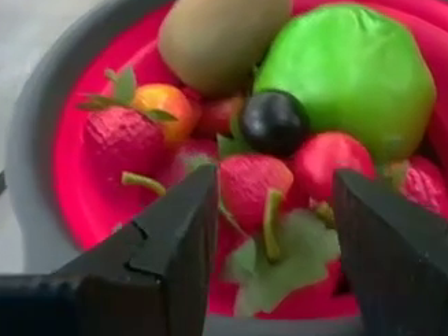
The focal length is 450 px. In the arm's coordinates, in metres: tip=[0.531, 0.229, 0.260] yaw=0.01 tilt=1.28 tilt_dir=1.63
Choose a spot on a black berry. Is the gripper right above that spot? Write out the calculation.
Black berry: at (274, 120)
Spot straight below the gripper: (288, 255)
Error right in the image ≈ 0.000 m
Error up in the image ≈ 0.042 m
Image right, in the arm's axes = (cos(yaw), sin(yaw)) = (cos(0.01), sin(0.01)) = (1.000, 0.010)
Image up, in the arm's axes = (-sin(yaw), cos(yaw)) = (-0.010, 1.000)
Move = error right × image right + error up × image up = 0.000 × (1.000, 0.010) + 0.042 × (-0.010, 1.000) = (0.000, 0.042) m
Target = tip + move = (0.531, 0.229) + (0.000, 0.042) = (0.531, 0.271) m
Length of the move = √(0.000² + 0.042²) = 0.042 m
Lined up (within 0.02 m)? 0.042 ≥ 0.02, so no
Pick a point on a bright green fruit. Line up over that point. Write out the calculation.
Bright green fruit: at (349, 74)
Spot straight below the gripper: (288, 255)
Error right in the image ≈ 0.030 m
Error up in the image ≈ 0.063 m
Image right, in the arm's axes = (cos(yaw), sin(yaw)) = (cos(0.01), sin(0.01)) = (1.000, 0.010)
Image up, in the arm's axes = (-sin(yaw), cos(yaw)) = (-0.010, 1.000)
Move = error right × image right + error up × image up = 0.030 × (1.000, 0.010) + 0.063 × (-0.010, 1.000) = (0.029, 0.063) m
Target = tip + move = (0.531, 0.229) + (0.029, 0.063) = (0.560, 0.292) m
Length of the move = √(0.029² + 0.063²) = 0.069 m
Already lined up (within 0.02 m)? 0.069 ≥ 0.02, so no
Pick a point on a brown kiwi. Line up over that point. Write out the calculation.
Brown kiwi: at (221, 19)
Spot straight below the gripper: (288, 255)
Error right in the image ≈ -0.018 m
Error up in the image ≈ 0.103 m
Image right, in the arm's axes = (cos(yaw), sin(yaw)) = (cos(0.01), sin(0.01)) = (1.000, 0.010)
Image up, in the arm's axes = (-sin(yaw), cos(yaw)) = (-0.010, 1.000)
Move = error right × image right + error up × image up = -0.018 × (1.000, 0.010) + 0.103 × (-0.010, 1.000) = (-0.019, 0.103) m
Target = tip + move = (0.531, 0.229) + (-0.019, 0.103) = (0.512, 0.332) m
Length of the move = √((-0.019)² + 0.103²) = 0.105 m
Already lined up (within 0.02 m)? 0.105 ≥ 0.02, so no
